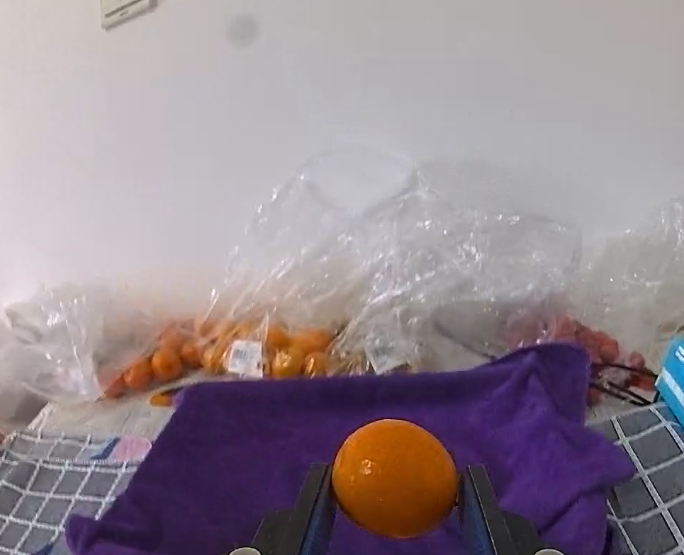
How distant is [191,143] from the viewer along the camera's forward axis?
51.9cm

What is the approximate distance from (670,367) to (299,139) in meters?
0.456

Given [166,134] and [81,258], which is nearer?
[166,134]

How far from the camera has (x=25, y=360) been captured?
1.302ft

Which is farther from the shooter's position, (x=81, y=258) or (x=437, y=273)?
(x=81, y=258)

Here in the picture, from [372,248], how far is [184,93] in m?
0.317

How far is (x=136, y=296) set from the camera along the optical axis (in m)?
0.599

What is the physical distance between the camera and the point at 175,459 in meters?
0.326

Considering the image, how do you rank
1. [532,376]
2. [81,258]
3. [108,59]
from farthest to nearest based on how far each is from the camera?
[81,258] → [108,59] → [532,376]

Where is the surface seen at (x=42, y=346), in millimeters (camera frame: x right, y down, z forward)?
(-334, 55, 397)

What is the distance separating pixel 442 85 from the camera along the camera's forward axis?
1.494ft

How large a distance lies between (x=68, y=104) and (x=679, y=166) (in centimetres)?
83.8

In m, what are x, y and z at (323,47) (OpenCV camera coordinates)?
(-0.029, -0.271, 0.462)

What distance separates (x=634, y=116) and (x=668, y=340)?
0.279 meters

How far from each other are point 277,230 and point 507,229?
24.8 cm

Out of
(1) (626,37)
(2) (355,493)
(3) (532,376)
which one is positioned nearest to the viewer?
(2) (355,493)

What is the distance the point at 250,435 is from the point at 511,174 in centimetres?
39.6

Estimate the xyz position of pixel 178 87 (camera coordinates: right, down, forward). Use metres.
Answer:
(-0.212, -0.252, 0.499)

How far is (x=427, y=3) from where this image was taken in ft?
1.400

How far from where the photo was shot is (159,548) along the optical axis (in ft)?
0.803

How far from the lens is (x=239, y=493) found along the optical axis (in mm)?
306

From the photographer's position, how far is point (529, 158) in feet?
1.519

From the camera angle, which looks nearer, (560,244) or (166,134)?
(560,244)
